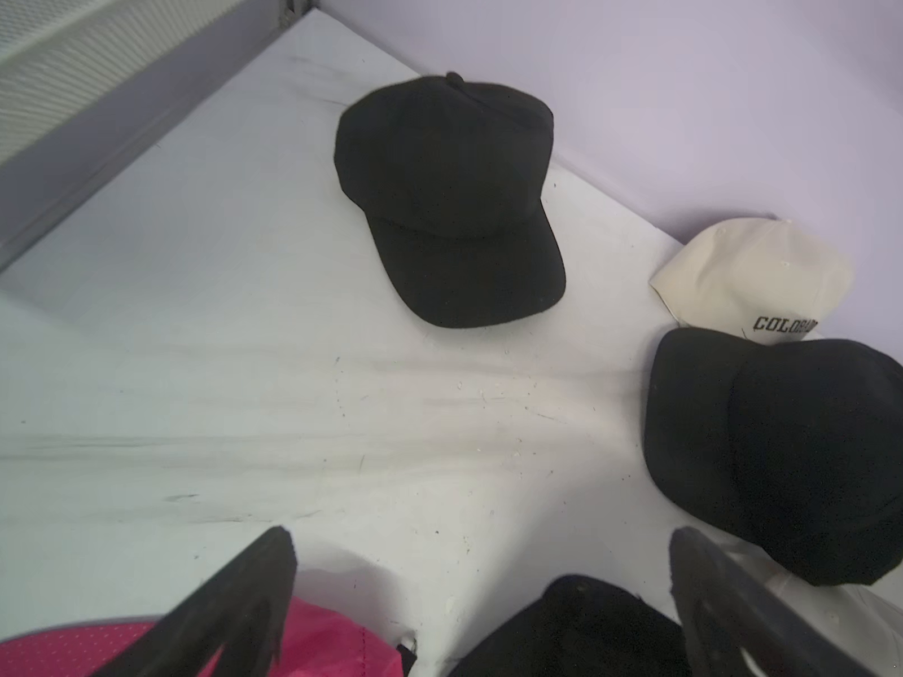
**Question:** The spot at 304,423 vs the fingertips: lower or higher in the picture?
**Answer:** higher

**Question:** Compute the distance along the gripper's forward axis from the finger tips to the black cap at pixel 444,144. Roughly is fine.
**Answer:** 27 cm

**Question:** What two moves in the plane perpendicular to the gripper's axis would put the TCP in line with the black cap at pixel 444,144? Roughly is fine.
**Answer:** 3 cm to the left and 8 cm up

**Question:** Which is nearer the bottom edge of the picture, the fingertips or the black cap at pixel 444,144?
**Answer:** the fingertips

